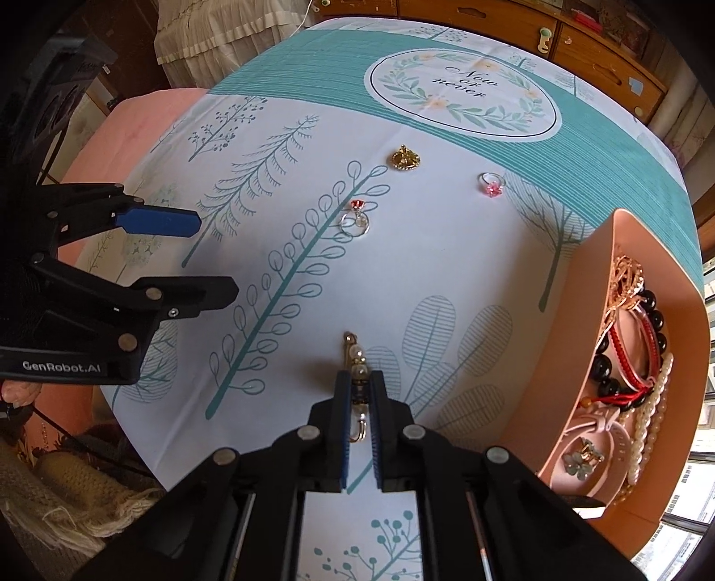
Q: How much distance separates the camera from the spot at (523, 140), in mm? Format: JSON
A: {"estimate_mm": 159}
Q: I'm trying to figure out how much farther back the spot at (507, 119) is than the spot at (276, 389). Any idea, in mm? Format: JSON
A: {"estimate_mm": 31}
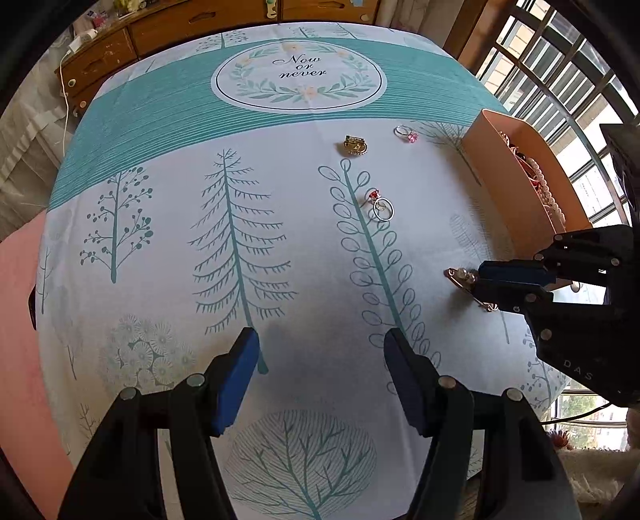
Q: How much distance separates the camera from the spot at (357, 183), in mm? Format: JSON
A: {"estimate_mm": 168}
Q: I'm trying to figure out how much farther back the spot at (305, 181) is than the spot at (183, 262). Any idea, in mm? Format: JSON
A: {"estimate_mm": 23}
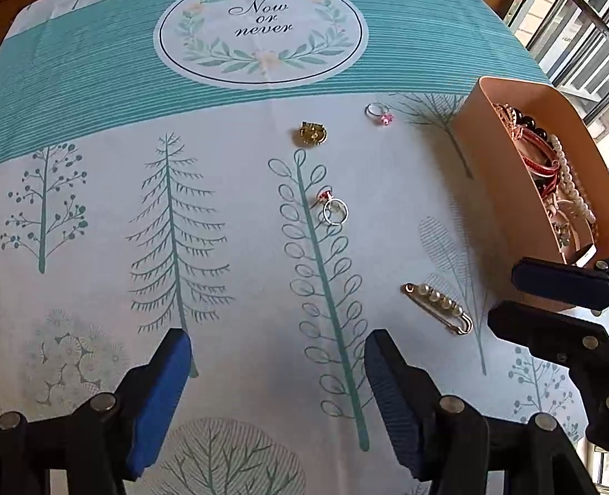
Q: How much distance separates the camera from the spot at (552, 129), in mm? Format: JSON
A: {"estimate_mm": 259}
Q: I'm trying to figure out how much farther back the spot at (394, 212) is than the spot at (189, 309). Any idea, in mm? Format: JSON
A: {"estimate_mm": 33}
